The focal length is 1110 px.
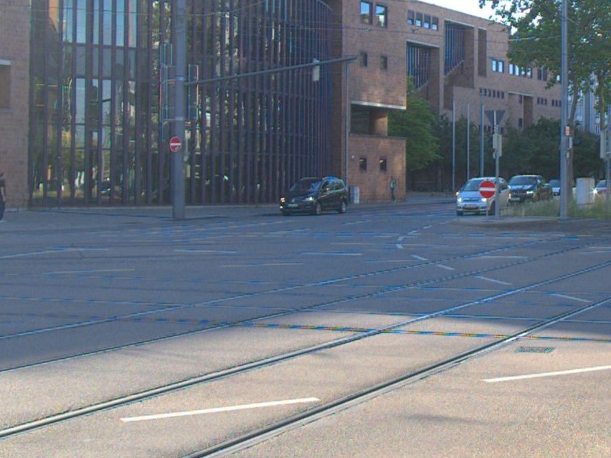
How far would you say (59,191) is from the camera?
53.6 meters

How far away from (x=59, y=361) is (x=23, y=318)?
11.6 ft

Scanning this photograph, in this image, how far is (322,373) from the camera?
9.52m

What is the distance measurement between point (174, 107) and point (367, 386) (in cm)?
4148

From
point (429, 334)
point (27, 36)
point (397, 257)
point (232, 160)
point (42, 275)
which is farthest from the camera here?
point (232, 160)

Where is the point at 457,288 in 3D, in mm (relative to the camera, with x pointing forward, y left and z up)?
(16581, -2254, -863)

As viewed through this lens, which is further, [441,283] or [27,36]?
[27,36]

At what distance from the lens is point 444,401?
8132 mm

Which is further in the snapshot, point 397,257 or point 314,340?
point 397,257

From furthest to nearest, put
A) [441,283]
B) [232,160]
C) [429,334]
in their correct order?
[232,160] → [441,283] → [429,334]

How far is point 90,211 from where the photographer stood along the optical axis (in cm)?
5410

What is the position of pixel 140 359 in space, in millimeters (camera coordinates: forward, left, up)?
(10448, 1477, -1122)

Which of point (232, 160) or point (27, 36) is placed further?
point (232, 160)

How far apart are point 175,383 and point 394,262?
13.1 metres

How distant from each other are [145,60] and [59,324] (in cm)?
4316

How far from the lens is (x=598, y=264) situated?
20734 millimetres

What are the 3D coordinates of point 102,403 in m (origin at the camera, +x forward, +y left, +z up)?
(8.50, 1.47, -1.21)

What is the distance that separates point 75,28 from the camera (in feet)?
175

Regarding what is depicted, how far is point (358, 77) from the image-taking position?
72820 millimetres

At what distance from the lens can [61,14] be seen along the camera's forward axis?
53.2m

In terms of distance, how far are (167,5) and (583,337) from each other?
47.2 m

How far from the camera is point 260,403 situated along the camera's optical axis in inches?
327

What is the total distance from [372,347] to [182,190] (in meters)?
38.5
